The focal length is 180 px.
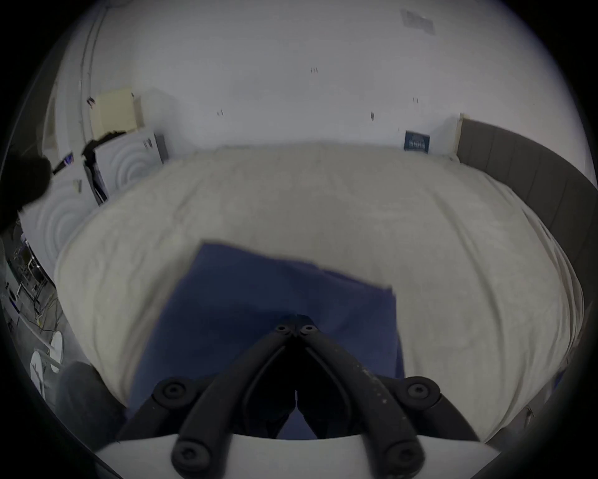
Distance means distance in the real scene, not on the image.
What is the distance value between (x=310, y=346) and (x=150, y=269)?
0.261 metres

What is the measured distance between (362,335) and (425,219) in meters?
0.248

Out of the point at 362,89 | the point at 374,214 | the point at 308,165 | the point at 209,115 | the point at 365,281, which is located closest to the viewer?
the point at 365,281

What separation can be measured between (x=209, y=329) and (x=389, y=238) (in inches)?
9.76

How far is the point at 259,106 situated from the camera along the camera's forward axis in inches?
34.48

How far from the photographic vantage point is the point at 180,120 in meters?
0.956

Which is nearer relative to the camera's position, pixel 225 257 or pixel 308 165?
pixel 225 257

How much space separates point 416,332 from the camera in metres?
0.129

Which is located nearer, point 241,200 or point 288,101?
point 241,200

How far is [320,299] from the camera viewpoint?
157mm

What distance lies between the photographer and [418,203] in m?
0.303

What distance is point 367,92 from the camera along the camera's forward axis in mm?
728

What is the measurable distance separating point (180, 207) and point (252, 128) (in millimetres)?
909

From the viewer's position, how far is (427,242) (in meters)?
0.221

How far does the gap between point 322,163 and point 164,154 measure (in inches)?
58.75

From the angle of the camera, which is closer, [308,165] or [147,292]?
[147,292]

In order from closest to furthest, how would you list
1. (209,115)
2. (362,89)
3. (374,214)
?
(374,214)
(362,89)
(209,115)

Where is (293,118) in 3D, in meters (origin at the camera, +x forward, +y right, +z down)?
(0.909, -0.036, -0.731)

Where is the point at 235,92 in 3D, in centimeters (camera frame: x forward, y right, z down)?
(82.2, -40.6, -94.4)

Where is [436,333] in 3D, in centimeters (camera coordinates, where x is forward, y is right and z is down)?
(12.3, 13.5, 9.2)

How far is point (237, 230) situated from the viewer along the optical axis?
25.9 cm

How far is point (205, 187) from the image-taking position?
1.348 feet
